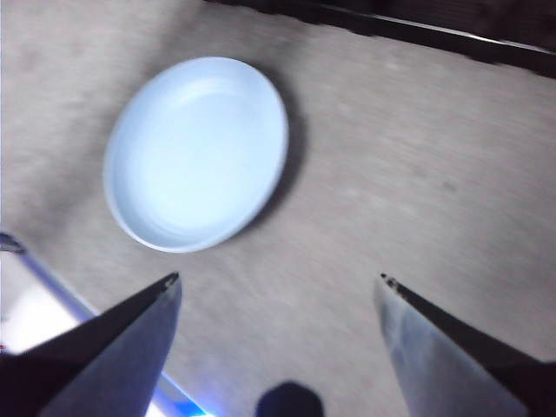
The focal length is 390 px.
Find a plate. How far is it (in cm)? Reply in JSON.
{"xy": [197, 148], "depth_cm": 40.3}
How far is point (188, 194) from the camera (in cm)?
39.1
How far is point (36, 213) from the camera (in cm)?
46.4
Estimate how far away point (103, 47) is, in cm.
50.5
